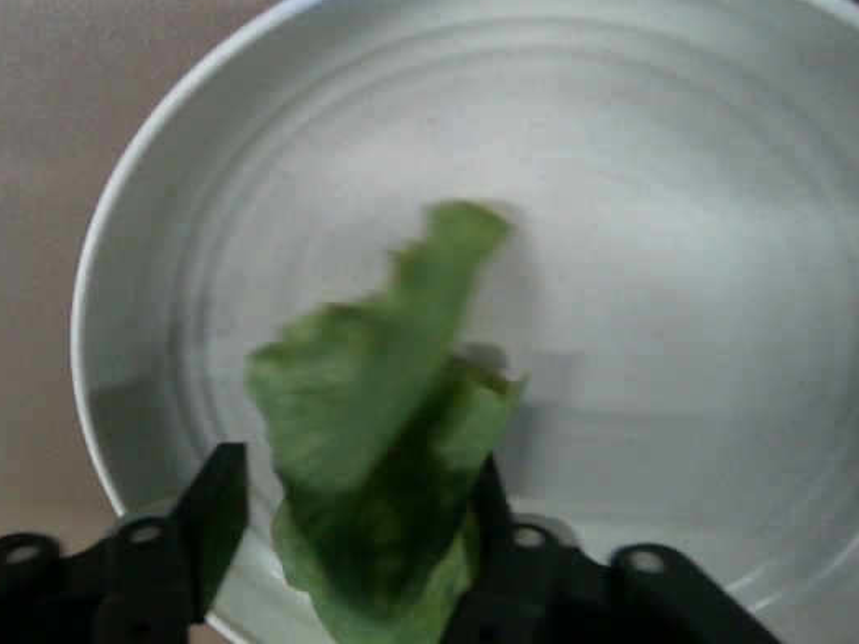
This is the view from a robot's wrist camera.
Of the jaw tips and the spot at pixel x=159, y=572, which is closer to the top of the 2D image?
the jaw tips
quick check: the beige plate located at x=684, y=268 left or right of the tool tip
right
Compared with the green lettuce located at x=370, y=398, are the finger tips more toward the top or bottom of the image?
bottom
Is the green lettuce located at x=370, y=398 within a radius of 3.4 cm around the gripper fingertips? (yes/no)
no
